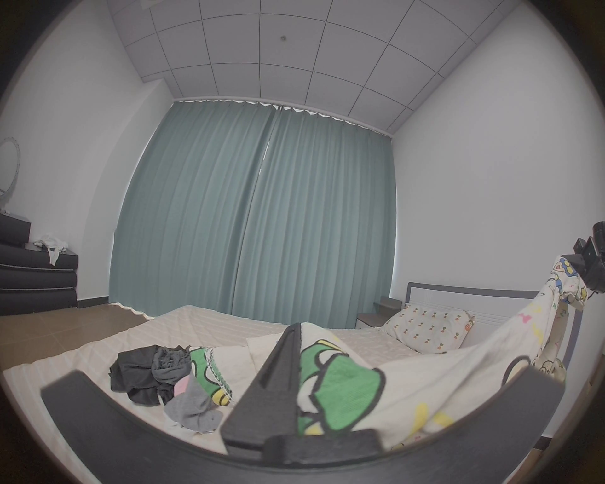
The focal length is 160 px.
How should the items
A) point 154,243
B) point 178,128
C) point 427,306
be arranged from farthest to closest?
point 178,128 > point 154,243 > point 427,306

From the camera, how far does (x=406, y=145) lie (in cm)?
168.0

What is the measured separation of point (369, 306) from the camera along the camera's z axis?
1659mm

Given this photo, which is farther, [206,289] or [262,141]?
[262,141]

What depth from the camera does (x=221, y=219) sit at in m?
1.50

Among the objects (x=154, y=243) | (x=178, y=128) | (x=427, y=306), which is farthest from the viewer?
(x=178, y=128)

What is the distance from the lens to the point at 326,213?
1.69 m

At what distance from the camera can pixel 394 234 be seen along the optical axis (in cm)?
178.1

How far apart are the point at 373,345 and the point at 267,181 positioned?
5.628ft

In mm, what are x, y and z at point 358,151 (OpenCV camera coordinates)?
(736, -1172, 1875)

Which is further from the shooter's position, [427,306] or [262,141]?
[262,141]

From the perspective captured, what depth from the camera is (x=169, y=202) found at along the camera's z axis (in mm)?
1436

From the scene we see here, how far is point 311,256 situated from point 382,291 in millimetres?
930

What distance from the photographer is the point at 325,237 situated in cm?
165.3

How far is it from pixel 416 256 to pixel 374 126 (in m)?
1.87

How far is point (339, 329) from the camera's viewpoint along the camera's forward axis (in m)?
1.24

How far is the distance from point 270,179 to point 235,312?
4.467ft

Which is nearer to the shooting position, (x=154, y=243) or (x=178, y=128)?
(x=154, y=243)

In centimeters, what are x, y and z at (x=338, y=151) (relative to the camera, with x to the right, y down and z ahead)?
(46.1, -110.9, 182.3)

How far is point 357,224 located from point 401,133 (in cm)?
150.6

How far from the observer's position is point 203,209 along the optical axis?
1.48 meters

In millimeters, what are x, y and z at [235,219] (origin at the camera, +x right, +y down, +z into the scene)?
(-637, -218, 1515)

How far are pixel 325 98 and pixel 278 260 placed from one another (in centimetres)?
205.8
